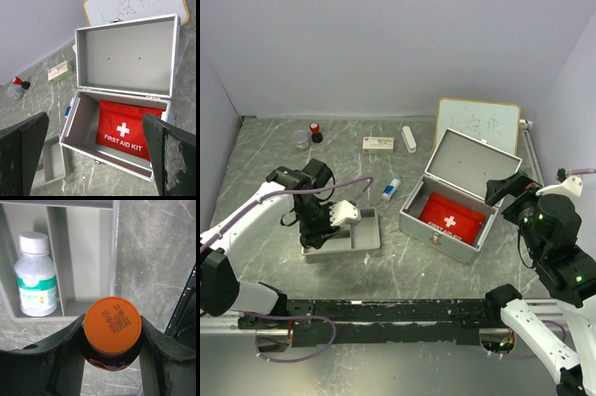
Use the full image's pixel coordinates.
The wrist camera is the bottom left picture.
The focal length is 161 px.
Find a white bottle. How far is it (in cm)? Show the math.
Pixel: (34, 277)
Opposite edges: (28, 232), (42, 316)
Span in the image = sqrt((42 - 28)**2 + (316 - 232)**2) = 85 px
Actual span ~ 10.5 cm
Depth = focal length * actual span / span in the image = 161 * 10.5 / 85 = 19.9 cm
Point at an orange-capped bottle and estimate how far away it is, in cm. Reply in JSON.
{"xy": [112, 322], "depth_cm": 10.5}
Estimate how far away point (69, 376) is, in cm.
8.9
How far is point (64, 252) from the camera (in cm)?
21.2
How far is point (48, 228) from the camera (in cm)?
16.8
